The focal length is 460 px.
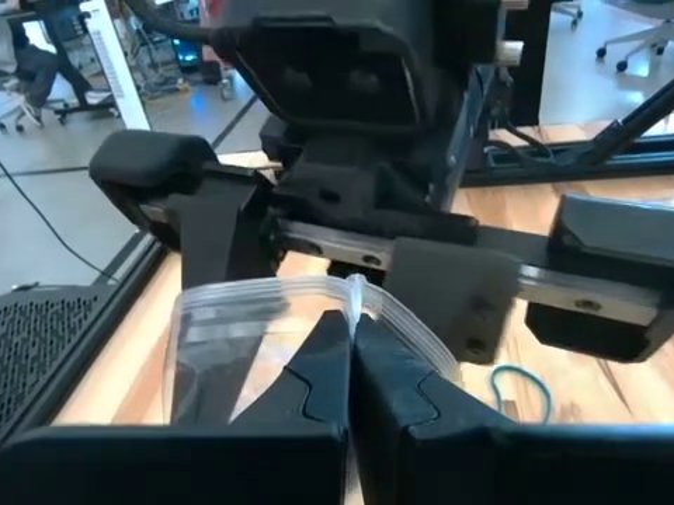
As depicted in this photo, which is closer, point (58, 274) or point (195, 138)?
point (195, 138)

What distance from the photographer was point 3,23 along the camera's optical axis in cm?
321.2

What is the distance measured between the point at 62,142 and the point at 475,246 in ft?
13.52

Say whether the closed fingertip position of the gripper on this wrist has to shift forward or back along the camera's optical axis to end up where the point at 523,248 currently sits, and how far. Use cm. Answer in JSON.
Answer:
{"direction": "forward", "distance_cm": 2.3}

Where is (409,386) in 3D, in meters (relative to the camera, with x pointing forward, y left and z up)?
(0.068, -0.011, -0.020)

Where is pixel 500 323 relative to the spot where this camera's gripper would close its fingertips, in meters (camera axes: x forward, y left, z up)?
(0.013, -0.040, 0.001)

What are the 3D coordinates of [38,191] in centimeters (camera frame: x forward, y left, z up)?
(275.4, 189.5, 38.9)

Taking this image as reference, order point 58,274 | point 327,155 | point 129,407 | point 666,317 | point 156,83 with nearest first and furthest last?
point 666,317, point 327,155, point 129,407, point 58,274, point 156,83

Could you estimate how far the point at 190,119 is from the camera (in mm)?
3315

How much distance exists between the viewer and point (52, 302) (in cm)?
74.4

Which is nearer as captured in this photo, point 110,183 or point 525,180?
point 110,183

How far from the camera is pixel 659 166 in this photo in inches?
21.40

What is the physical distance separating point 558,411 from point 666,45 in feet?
12.49

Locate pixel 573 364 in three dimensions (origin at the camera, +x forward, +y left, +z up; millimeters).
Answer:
(346, -174, -83)

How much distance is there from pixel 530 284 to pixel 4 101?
191.70 inches

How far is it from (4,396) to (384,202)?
26.37 inches

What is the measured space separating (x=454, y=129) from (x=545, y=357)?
271 millimetres

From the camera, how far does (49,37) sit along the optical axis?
10.884 feet

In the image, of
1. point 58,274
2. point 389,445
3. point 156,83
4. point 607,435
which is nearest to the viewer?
point 607,435

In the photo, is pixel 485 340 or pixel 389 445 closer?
pixel 389 445

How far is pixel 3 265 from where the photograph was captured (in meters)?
2.05

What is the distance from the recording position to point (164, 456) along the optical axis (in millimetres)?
33

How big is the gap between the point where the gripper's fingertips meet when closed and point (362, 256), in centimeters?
4.0

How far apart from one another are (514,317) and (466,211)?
0.576 feet

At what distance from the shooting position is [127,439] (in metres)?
0.03

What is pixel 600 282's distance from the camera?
0.12 meters

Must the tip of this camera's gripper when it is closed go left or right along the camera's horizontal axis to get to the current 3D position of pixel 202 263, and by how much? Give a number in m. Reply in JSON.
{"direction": "left", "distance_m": 0.044}
